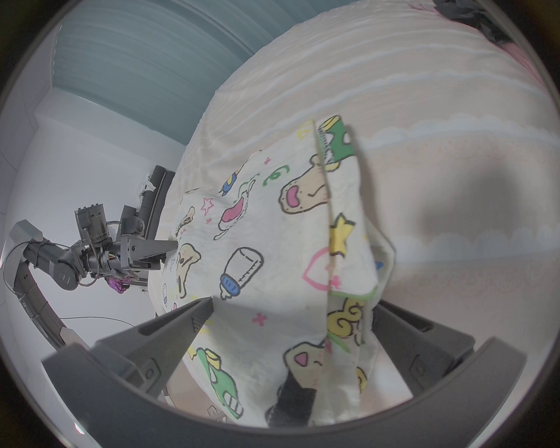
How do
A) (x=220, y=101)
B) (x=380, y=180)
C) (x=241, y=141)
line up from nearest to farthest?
(x=380, y=180)
(x=241, y=141)
(x=220, y=101)

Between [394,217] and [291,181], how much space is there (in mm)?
65

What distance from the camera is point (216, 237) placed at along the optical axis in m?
0.118

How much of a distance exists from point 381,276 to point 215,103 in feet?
2.966

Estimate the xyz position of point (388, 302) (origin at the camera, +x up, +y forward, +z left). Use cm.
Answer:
(-4.2, 6.4, -5.8)

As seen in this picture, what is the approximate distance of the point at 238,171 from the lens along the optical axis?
152 mm

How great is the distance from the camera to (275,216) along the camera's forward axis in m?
0.090

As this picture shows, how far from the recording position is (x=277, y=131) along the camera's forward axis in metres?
0.172

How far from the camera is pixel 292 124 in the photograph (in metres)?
0.158

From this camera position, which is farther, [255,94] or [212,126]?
[212,126]

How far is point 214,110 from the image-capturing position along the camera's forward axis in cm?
52.3

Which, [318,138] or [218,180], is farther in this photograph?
[218,180]

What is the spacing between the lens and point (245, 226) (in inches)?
4.06

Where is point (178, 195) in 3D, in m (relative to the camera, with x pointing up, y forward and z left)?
(0.097, 0.441, 0.339)

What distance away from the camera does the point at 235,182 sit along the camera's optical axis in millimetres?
152

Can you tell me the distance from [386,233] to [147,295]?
2741 millimetres

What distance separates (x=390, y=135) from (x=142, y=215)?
2.272 m

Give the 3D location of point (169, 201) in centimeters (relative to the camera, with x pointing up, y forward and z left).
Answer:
(9.3, 53.3, 45.1)

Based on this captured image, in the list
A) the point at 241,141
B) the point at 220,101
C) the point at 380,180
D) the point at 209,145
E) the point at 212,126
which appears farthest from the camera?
the point at 220,101

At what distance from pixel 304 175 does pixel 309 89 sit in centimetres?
16.9

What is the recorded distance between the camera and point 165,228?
458mm
